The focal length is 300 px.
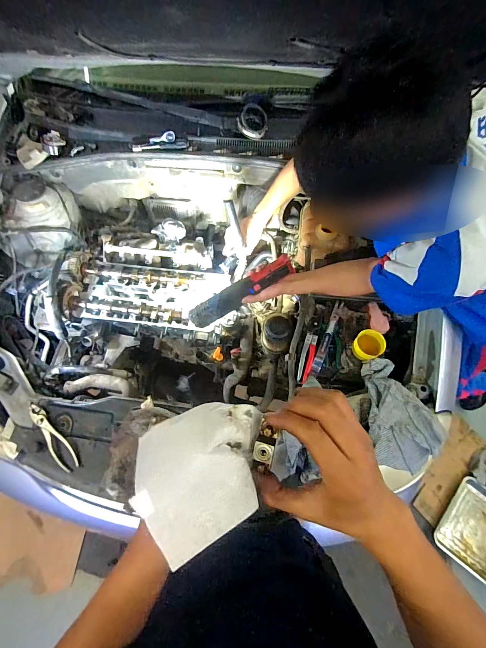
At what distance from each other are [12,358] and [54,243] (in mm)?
408

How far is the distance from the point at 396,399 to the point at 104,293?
87.6 cm

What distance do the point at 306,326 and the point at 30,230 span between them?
918mm

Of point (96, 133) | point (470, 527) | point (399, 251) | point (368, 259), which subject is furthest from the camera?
point (470, 527)

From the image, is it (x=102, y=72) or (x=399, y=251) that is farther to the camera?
(x=102, y=72)

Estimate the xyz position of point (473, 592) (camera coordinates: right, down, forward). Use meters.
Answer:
(0.913, 1.064, 1.175)

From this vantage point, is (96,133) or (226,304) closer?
(226,304)

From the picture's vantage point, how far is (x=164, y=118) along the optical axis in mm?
889

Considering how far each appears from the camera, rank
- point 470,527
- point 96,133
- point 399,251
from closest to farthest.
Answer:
point 399,251 < point 96,133 < point 470,527

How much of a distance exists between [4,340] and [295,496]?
1040 mm

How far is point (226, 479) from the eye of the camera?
10.08 inches

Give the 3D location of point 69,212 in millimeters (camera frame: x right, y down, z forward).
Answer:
(-586, -379, 1003)

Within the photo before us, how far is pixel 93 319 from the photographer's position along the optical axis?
0.904 metres

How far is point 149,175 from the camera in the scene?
3.410ft

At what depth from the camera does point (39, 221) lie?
927 millimetres

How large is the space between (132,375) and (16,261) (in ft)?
1.810

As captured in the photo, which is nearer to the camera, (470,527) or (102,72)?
(102,72)

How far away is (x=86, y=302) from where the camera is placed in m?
0.911

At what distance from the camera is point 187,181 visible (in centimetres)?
108.0

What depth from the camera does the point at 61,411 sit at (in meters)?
0.764

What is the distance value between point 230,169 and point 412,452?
2.975 ft

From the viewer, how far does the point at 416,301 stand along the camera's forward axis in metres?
0.573

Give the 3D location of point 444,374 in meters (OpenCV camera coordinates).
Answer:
(0.481, 0.120, 0.708)
